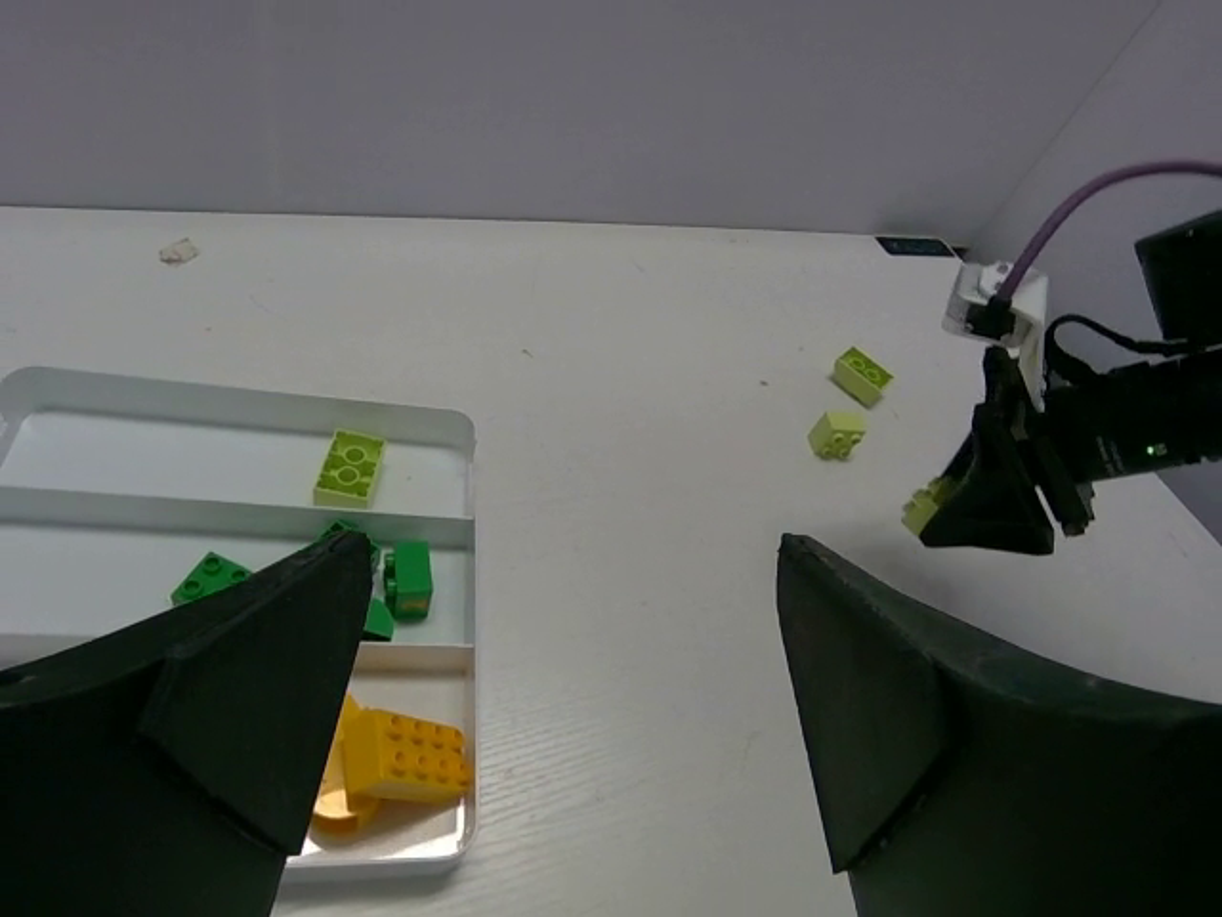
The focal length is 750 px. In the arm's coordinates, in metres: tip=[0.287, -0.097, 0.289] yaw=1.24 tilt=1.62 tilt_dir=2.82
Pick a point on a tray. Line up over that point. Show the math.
Tray: pixel (128, 476)
Going straight down, the gripper lands at: (421, 887)
Gap right in the image ≈ -0.202 m
Gap up in the image ≈ 0.196 m
Image right, in the arm's axes = (cos(yaw), sin(yaw)) = (cos(1.24), sin(1.24)) = (0.325, 0.946)
Image up, in the arm's axes = (-sin(yaw), cos(yaw)) = (-0.946, 0.325)
Move = gap right × image right + gap up × image up = -0.202 × (0.325, 0.946) + 0.196 × (-0.946, 0.325) = (-0.251, -0.127) m
New position = tip + move = (0.287, -0.097) + (-0.251, -0.127) = (0.036, -0.224) m
Distance to move = √((-0.251)² + (-0.127)²) = 0.281 m
Lined up to begin with (within 0.02 m)? 0.281 ≥ 0.02, so no
